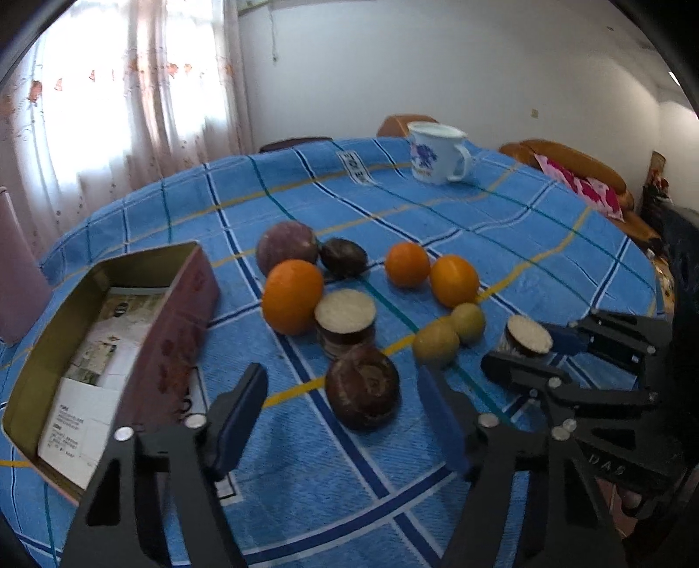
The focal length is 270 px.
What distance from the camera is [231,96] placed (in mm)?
1564

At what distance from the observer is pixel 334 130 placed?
6.886 feet

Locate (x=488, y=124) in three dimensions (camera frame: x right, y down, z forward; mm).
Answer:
(1422, -1698, 1896)

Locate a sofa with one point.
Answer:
[568,161]

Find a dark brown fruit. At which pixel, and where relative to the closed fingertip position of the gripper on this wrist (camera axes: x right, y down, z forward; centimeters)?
(363,387), offset (1.0, 0.5, -1.6)

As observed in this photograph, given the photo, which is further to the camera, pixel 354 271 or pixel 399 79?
pixel 399 79

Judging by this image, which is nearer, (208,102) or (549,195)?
(549,195)

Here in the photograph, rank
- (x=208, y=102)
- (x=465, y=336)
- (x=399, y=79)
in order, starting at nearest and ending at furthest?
(x=465, y=336) → (x=208, y=102) → (x=399, y=79)

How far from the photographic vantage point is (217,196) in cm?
34.5

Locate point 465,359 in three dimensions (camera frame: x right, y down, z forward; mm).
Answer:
(75, 37, 147)

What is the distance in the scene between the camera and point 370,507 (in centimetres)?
8.9

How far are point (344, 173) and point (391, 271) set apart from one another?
28.4 centimetres

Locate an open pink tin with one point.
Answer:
(105,341)

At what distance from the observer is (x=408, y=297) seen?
193mm

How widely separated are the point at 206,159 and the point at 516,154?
2551 mm

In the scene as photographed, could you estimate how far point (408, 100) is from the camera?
73.63 inches

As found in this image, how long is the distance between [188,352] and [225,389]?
0.120 ft

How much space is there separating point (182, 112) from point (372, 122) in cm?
162.3

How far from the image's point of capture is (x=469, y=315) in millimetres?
149

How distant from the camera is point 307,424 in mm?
123
